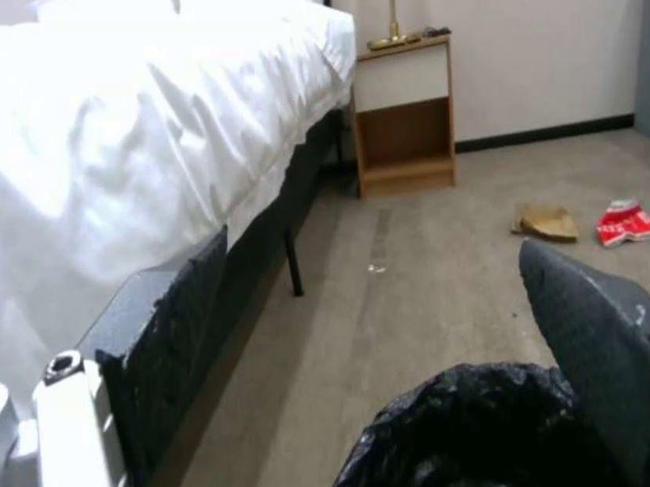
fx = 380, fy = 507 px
What's the physical length of the red-and-white packet @ column 627, row 222?
around 14.9 cm
From where this photo was taken, how far away is the red-and-white packet @ column 627, row 222?
around 103.2 cm
What's the camera depth reading for the tan cardboard scrap @ column 546, row 222?
around 109.2 cm
